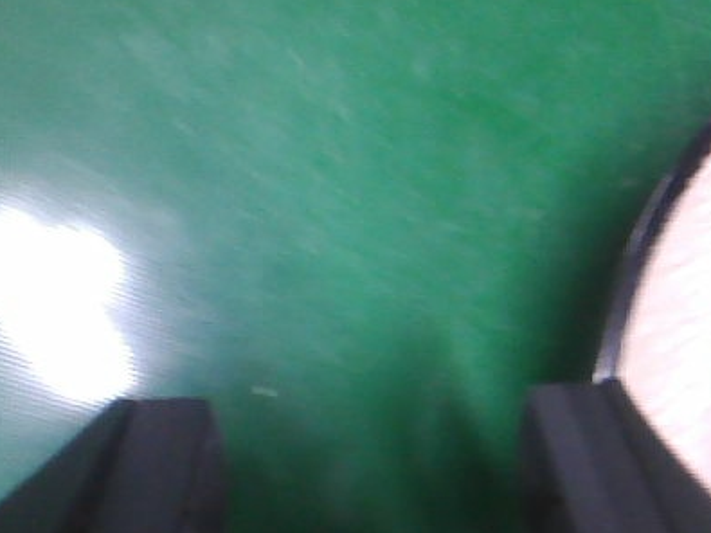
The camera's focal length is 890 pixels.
Out of the point at (114, 505) and the point at (112, 161), closest to the camera is the point at (114, 505).
Measured in 3D, the distance from the point at (114, 505) to the point at (108, 278) is 4.7 inches.
Relative to the camera, the point at (562, 490) sits at a depth of 3.5 inches.
The point at (108, 278) is at a depth of 7.9 inches.
The point at (377, 45) appears at a camera distance of 8.8 inches.
The real-world distance between the point at (562, 490) and the point at (377, 45) is approximately 6.2 inches.
